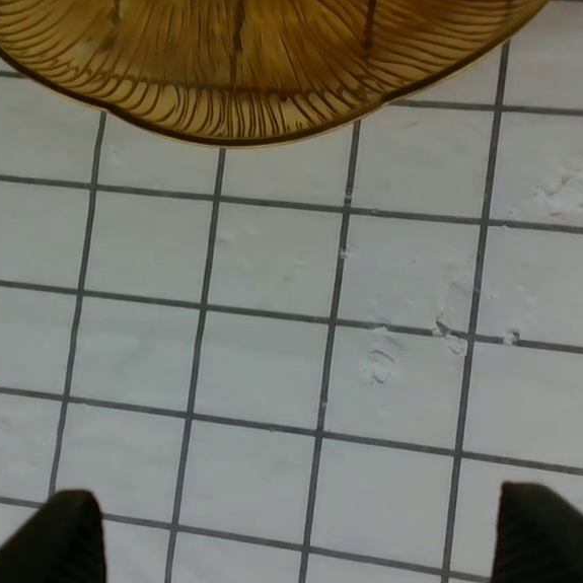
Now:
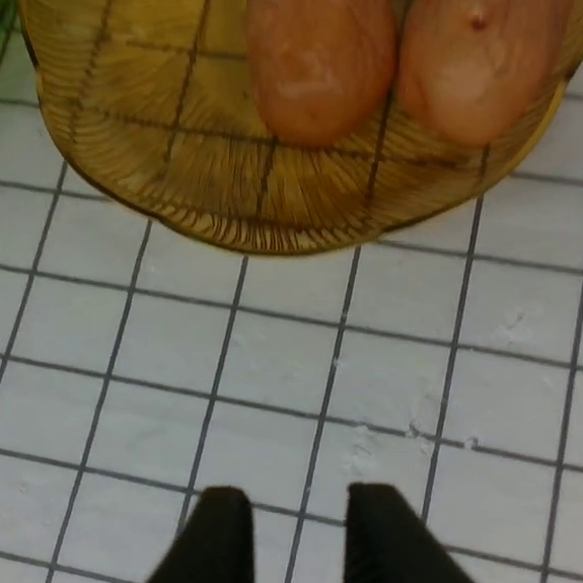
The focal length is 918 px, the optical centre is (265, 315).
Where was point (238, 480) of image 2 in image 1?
[241, 402]
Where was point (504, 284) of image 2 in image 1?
[542, 140]
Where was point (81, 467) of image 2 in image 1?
[65, 398]
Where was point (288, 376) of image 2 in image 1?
[288, 275]
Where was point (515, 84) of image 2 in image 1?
out of view
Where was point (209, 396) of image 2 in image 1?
[199, 306]
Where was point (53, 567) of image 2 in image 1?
hidden
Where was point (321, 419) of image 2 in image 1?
[332, 322]
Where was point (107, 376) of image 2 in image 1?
[80, 292]
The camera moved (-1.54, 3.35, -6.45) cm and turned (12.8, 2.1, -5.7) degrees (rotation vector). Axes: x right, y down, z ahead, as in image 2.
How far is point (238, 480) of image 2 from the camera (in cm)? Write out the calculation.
In image 1: (241, 402)
Lens distortion: small
With the camera's turn undone = (241, 402) rotated by (-12.8, -2.1, 5.7) degrees = (186, 612)
Disparity in y = 612 - 480 = 132 px
Pixels from centre = 612 - 315 = 297 px
Depth = (focal length × move down - pixels from centre × move ahead) / disparity = (918 × 3.35 - 297 × (-6.45)) / 132 = (3075.3 - (-1915.65)) / 132 = 4990.95 / 132 = 37.8 cm
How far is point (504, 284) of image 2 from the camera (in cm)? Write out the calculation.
In image 1: (542, 140)
Lens distortion: small
With the camera's turn undone = (542, 140) rotated by (-12.8, -2.1, 5.7) degrees = (508, 374)
Disparity in y = 374 - 284 = 90 px
Pixels from centre = 374 - 315 = 59 px
Depth = (focal length × move down - pixels from centre × move ahead) / disparity = (918 × 3.35 - 59 × (-6.45)) / 90 = (3075.3 - (-380.55)) / 90 = 3455.85 / 90 = 38.4 cm
